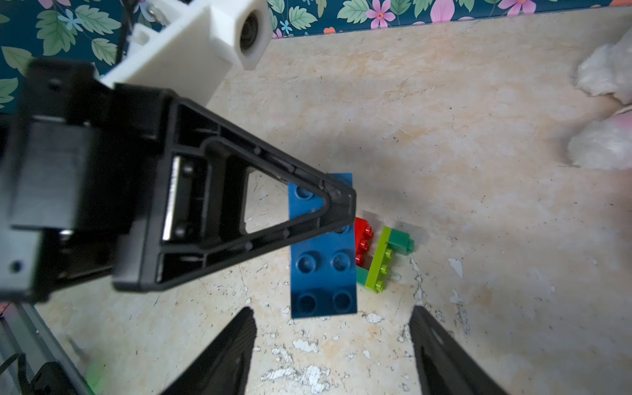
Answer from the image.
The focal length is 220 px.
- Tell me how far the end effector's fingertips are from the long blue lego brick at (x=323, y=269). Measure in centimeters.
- ~2.1 centimeters
